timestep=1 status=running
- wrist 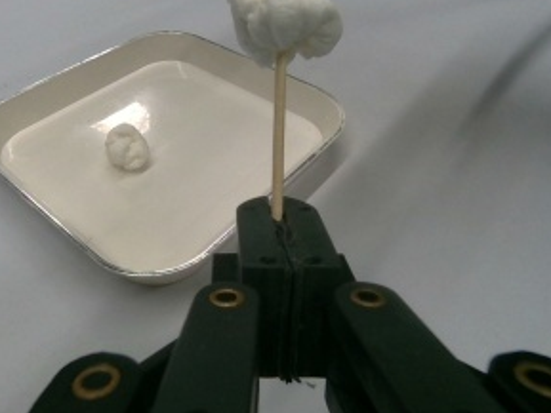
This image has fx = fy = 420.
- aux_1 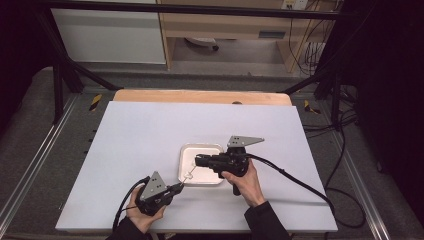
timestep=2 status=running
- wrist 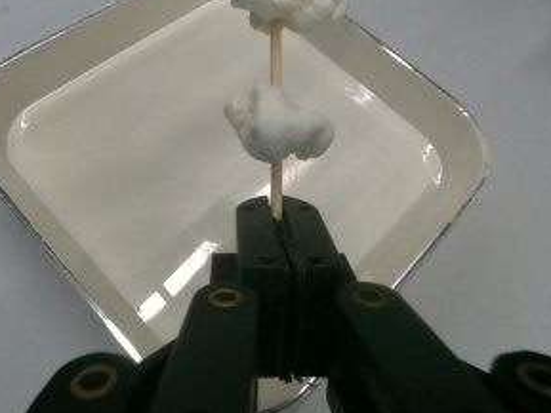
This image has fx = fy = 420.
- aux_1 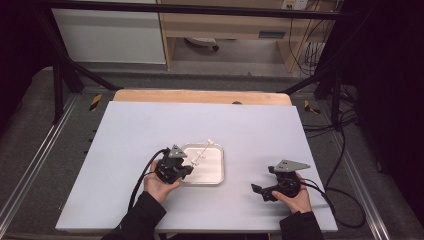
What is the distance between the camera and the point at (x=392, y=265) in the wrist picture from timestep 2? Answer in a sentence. The camera is 6.1 in from the point at (x=392, y=265) in the wrist picture from timestep 2.
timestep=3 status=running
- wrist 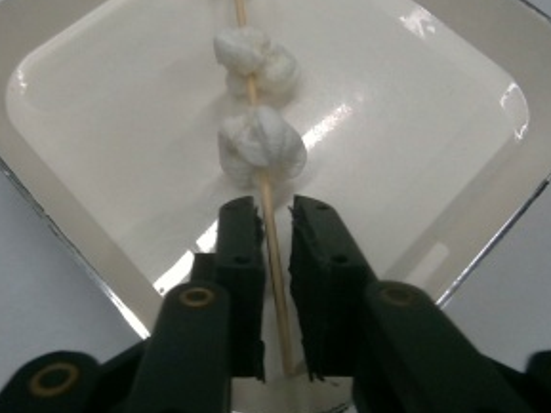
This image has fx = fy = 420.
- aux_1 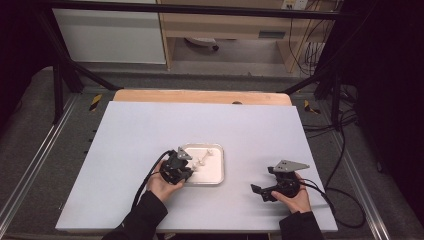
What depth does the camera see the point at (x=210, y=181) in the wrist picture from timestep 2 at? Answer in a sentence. It's about 6.1 in away.
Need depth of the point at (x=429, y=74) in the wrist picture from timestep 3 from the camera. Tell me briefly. 5.8 in from the camera.
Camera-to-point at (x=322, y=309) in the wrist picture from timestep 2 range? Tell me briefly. Maybe 3.1 in.
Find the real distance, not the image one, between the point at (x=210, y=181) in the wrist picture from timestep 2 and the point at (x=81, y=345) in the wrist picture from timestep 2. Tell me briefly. About 2.8 in.
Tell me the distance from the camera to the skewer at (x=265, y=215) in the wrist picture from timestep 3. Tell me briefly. Close to 4.1 in.
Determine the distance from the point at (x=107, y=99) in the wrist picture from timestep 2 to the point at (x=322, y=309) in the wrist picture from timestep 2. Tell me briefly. roughly 5.0 in
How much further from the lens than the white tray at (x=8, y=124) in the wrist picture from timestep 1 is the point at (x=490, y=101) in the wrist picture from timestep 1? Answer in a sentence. The point at (x=490, y=101) in the wrist picture from timestep 1 is 2.5 in farther back.
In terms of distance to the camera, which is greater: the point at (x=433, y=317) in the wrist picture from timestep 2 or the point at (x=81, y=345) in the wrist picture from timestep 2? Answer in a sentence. The farther one is the point at (x=433, y=317) in the wrist picture from timestep 2.
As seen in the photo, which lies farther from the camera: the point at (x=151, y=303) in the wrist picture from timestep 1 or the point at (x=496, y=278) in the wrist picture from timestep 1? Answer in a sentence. It would be the point at (x=496, y=278) in the wrist picture from timestep 1.
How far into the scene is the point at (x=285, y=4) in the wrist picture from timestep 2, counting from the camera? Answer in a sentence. The depth is 4.2 in.
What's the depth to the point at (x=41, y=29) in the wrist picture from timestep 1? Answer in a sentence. It's roughly 11.7 in from the lens.
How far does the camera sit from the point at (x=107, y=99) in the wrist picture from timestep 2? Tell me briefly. Looks like 6.3 in.
